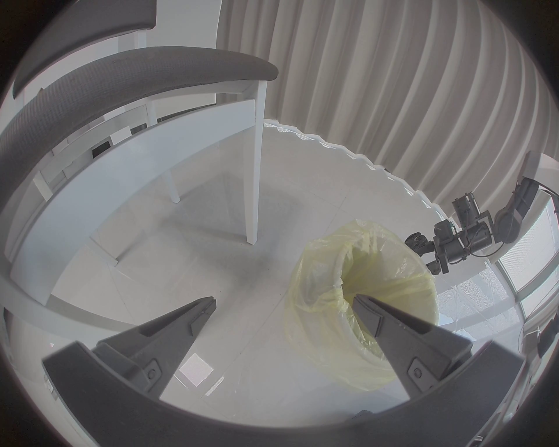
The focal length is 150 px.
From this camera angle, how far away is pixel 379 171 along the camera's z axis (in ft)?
3.399

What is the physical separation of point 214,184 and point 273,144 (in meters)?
0.590

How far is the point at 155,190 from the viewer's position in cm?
59.3

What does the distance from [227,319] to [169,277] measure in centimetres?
21.8

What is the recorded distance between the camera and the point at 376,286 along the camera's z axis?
0.309 metres

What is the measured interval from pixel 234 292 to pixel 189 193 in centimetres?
48.0

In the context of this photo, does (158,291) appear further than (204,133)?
Yes

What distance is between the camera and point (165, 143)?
9.4 centimetres

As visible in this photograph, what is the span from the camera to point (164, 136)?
9.0 cm

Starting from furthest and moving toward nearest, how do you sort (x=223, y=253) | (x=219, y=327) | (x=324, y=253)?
(x=223, y=253), (x=219, y=327), (x=324, y=253)

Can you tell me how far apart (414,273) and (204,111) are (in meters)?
0.416

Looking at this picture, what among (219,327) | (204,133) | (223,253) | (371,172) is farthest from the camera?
(371,172)

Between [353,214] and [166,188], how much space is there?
2.945ft

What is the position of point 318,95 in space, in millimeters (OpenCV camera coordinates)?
(298, -1001, 939)

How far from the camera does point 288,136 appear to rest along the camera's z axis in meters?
1.174

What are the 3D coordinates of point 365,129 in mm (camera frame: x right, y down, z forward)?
(635, -707, 915)

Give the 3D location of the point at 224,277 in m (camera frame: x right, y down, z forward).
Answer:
(-0.163, 0.156, 0.415)

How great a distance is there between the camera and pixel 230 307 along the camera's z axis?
367mm

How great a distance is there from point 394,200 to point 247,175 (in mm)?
941

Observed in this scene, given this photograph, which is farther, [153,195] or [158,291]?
[153,195]

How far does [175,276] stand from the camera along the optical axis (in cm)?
39.0

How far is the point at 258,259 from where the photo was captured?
1.539 ft

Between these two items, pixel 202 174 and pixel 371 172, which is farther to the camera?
pixel 371 172
